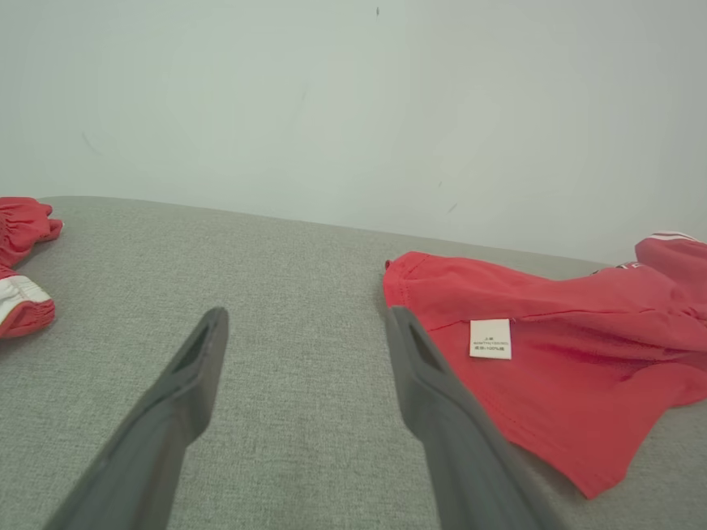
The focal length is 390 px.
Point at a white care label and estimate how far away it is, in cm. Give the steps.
Location: (490, 331)
Edges: (470, 339), (510, 339)
Size in pixels = 510 − 470 = 40 px
Real size ≈ 2.5 cm
Depth = focal length × real size ÷ size in pixels = 390 × 2.5 ÷ 40 = 24.4 cm
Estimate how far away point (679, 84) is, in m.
0.537
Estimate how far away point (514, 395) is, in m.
0.236
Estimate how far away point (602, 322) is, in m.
0.257
